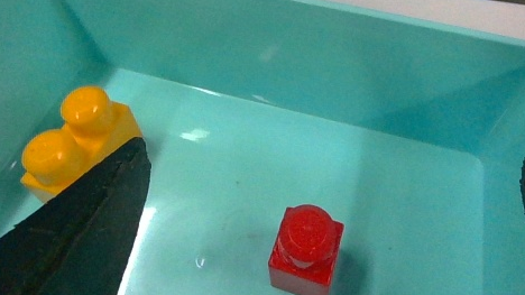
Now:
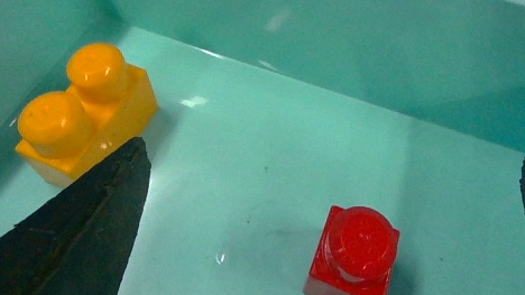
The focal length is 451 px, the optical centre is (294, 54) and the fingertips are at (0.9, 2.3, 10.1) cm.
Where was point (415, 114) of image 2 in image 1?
[367, 126]
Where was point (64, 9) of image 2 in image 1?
[56, 59]
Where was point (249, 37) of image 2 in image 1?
[219, 71]
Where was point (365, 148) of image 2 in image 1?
[323, 158]
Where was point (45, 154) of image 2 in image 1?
[46, 183]
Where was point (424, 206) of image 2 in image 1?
[375, 203]
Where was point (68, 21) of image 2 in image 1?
[61, 70]
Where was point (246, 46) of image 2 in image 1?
[219, 79]
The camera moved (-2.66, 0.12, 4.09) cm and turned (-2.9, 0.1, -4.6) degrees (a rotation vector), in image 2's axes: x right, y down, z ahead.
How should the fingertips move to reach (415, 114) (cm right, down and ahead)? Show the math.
Match in image 1: (367, 126)
Lens distortion: small
Without the rotation = (367, 126) rotated by (2.9, -0.1, 4.6) degrees = (361, 108)
Disparity in x = 361 − 415 = -54 px
Pixels from centre = 361 − 294 = 67 px
Depth = (focal length × move right − pixels from centre × move ahead) / disparity = (451 × (-2.66) − 67 × 4.09) / (-54) = (-1199.66 − 274.03) / (-54) = -1473.69 / (-54) = 27.3 cm
Right of the camera = (x − centre x) × depth / focal length = (415 − 294) × 27.3 / 451 = 7.3 cm
Down from the camera = (y − centre y) × depth / focal length = (114 − 54) × 27.3 / 451 = 3.6 cm
From the fingertips = (right, down, depth) − fingertips = (7.3, 3.6, 27.3) − (0.9, 2.3, 10.1) = (6.4, 1.3, 17.2) cm
Between the fingers? no
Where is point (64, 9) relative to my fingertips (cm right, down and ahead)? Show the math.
Match in image 1: (56, 59)
Lens distortion: small
Without the rotation = (56, 59) rotated by (2.9, -0.1, 4.6) degrees = (56, 17)
Disparity in x = 56 − 64 = -8 px, too small to triangulate
Depth by eye ≈ 27.0 cm
Right of the camera = (x − centre x) × depth / focal length = (64 − 294) × 27.0 / 451 = -13.8 cm
Down from the camera = (y − centre y) × depth / focal length = (9 − 54) × 27.0 / 451 = -2.7 cm
From the fingertips = (right, down, depth) − fingertips = (-13.8, -2.7, 27.0) − (0.9, 2.3, 10.1) = (-14.7, -5.0, 16.9) cm
Between the fingers? no
